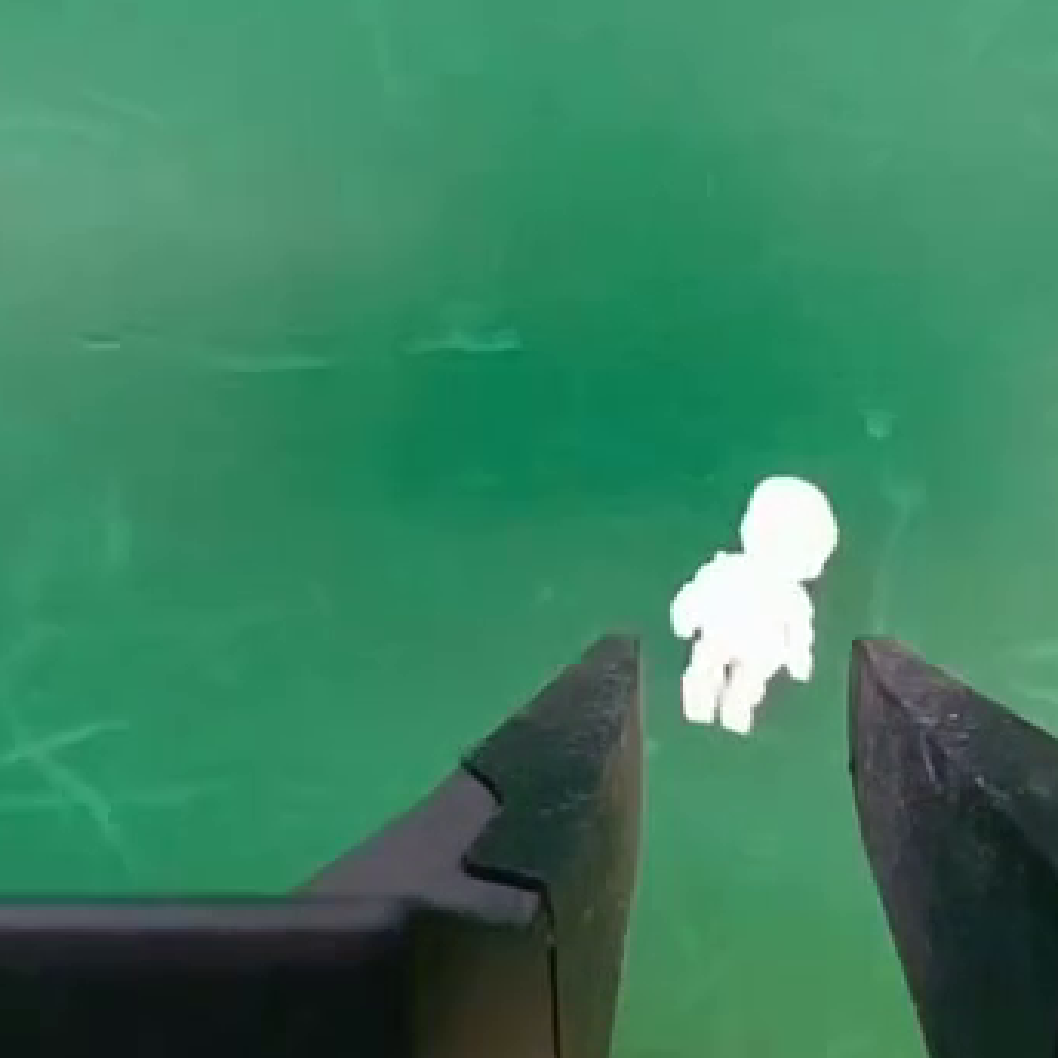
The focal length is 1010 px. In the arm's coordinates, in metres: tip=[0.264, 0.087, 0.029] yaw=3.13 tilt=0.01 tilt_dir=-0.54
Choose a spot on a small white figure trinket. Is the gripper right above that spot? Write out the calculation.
Small white figure trinket: pixel (751, 628)
Where the gripper would land: (746, 565)
Gap right in the picture ≈ 0.001 m
Gap up in the picture ≈ -0.010 m
Picture right, in the arm's axes = (cos(yaw), sin(yaw)) = (cos(3.13), sin(3.13)) = (-1.000, 0.012)
Picture up, in the arm's axes = (-sin(yaw), cos(yaw)) = (-0.012, -1.000)
Move = gap right × picture right + gap up × picture up = 0.001 × (-1.000, 0.012) + (-0.010) × (-0.012, -1.000) = (-0.001, 0.010) m
Target = tip + move = (0.264, 0.087) + (-0.001, 0.010) = (0.263, 0.097) m
Distance to move = √((-0.001)² + 0.010²) = 0.010 m
Lined up (within 0.02 m)? 0.010 < 0.02, so yes
